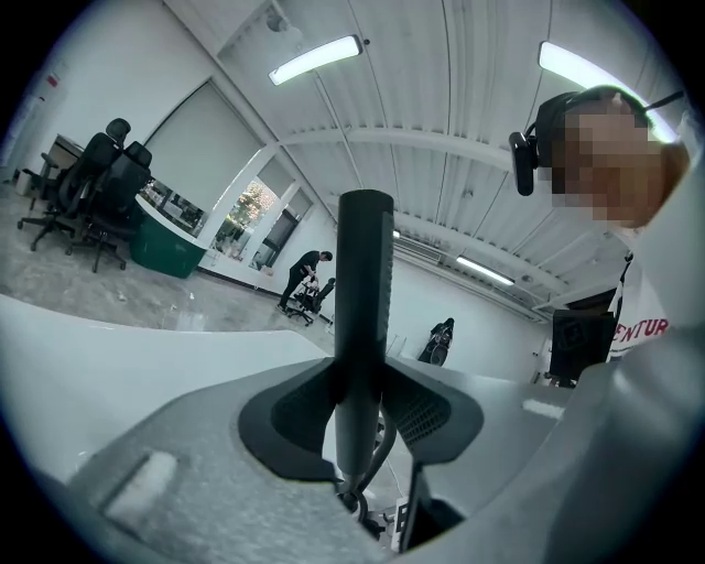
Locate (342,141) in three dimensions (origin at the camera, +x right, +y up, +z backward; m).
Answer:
(-0.177, 2.010, -2.052)

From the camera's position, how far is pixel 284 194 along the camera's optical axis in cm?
316.0

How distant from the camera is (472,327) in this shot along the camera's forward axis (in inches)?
129.93

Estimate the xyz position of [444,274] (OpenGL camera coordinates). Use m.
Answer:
(2.106, 0.049, -3.582)

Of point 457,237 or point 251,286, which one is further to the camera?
point 251,286

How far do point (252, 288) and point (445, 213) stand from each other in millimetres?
4039

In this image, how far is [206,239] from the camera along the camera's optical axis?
2202 millimetres

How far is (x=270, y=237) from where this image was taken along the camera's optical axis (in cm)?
346.4

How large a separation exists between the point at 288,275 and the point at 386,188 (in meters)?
3.01

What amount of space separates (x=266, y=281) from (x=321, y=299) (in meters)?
1.43

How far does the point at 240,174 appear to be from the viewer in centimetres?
224.4

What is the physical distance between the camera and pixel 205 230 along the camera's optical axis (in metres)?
2.15

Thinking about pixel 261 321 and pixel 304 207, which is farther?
pixel 304 207

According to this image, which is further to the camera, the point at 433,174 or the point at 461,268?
the point at 461,268

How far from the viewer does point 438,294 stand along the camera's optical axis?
372.9 centimetres

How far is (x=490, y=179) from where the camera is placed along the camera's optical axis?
4.624ft

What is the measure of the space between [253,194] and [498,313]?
5.89 meters
